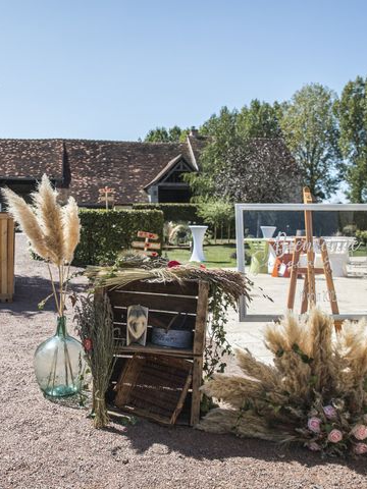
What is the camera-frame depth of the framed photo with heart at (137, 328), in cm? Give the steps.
Edges: (138, 304), (135, 344)
Real span across the line of sight ≈ 29.7 cm
Apparent span = √((138 − 135)² + (344 − 304)²) = 40 px
Focal length ≈ 510 px
Distance = focal length × real span ÷ apparent span = 510 × 29.7 ÷ 40 = 378.7 cm
